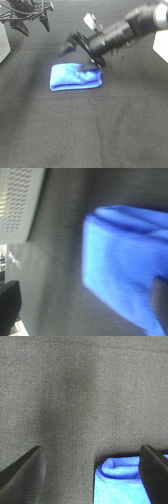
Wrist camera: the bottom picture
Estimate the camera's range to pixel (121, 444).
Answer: About 28.1 centimeters.
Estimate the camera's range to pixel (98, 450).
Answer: About 27.4 centimeters.
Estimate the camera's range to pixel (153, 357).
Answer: About 28.2 centimeters.
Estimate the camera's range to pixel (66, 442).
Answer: About 26.4 centimeters.
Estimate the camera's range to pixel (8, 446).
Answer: About 24.8 centimeters.
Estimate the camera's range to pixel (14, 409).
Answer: About 24.6 centimeters.
